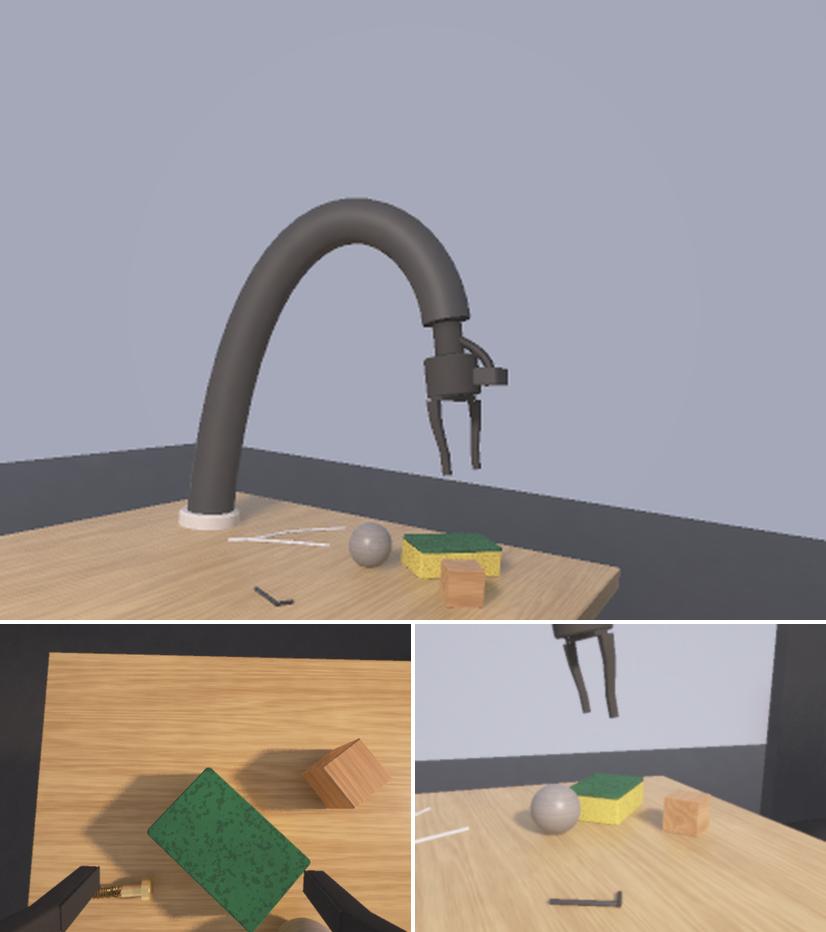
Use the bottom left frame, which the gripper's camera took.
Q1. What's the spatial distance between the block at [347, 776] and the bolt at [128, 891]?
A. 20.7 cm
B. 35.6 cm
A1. A

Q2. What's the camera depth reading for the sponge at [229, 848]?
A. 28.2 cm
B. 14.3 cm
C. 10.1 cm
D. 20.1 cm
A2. D

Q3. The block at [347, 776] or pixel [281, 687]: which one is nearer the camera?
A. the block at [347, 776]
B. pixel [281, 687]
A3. A

